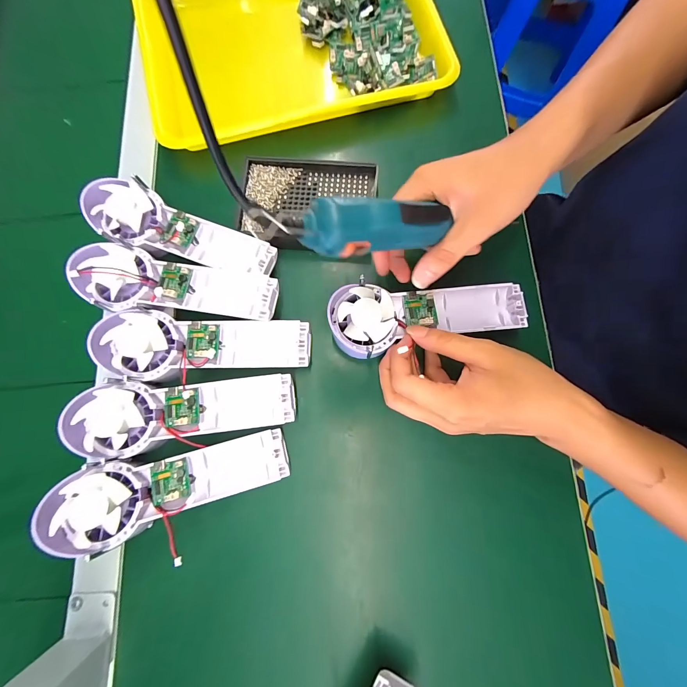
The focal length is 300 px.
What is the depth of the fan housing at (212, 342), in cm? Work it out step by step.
Endpoints: (87, 345), (310, 345)
Actual size ≈ 19.4 cm
Apparent size = 310 − 87 = 223 px
Distance = focal length × actual size / apparent size = 300 × 19.4 / 223 = 26.1 cm
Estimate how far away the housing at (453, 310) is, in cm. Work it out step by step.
Endpoints: (330, 327), (521, 289)
Actual size ≈ 17.5 cm
Apparent size = √((521 − 330)² + (327 − 289)²) = 195 px
Distance = focal length × actual size / apparent size = 300 × 17.5 / 195 = 26.9 cm
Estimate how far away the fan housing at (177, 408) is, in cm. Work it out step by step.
Endpoints: (58, 426), (296, 402)
Actual size ≈ 19.9 cm
Apparent size = √((296 − 58)² + (426 − 402)²) = 239 px
Distance = focal length × actual size / apparent size = 300 × 19.9 / 239 = 25.0 cm
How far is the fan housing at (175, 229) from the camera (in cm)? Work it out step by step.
Endpoints: (87, 185), (268, 275)
Actual size ≈ 19.0 cm
Apparent size = √((268 − 87)² + (275 − 185)²) = 202 px
Distance = focal length × actual size / apparent size = 300 × 19.0 / 202 = 28.2 cm
